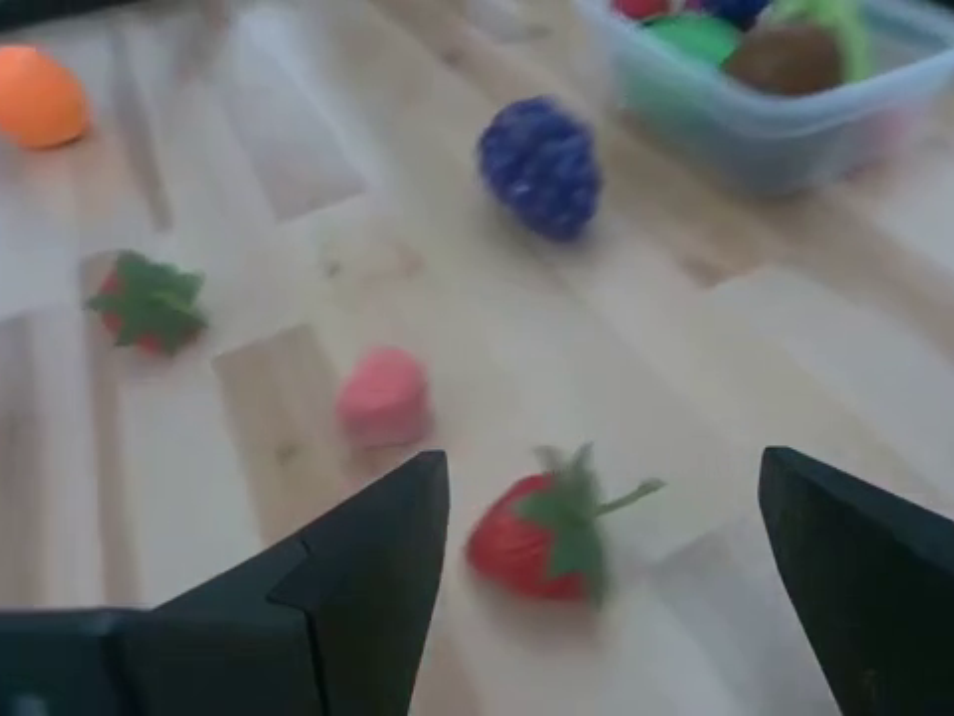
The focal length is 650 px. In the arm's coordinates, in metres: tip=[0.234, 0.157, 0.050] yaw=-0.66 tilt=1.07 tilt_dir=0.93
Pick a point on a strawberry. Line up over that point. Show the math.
Strawberry: pixel (541, 537)
Spot straight below the gripper: (597, 626)
Error right in the image ≈ -0.014 m
Error up in the image ≈ 0.011 m
Image right, in the arm's axes = (cos(yaw), sin(yaw)) = (cos(-0.66), sin(-0.66)) = (0.790, -0.613)
Image up, in the arm's axes = (-sin(yaw), cos(yaw)) = (0.613, 0.790)
Move = error right × image right + error up × image up = -0.014 × (0.790, -0.613) + 0.011 × (0.613, 0.790) = (-0.004, 0.017) m
Goal = tip + move = (0.234, 0.157) + (-0.004, 0.017) = (0.230, 0.174) m
Length of the move = √((-0.004)² + 0.017²) = 0.017 m
Already lined up (within 0.02 m)? 0.017 < 0.02, so yes
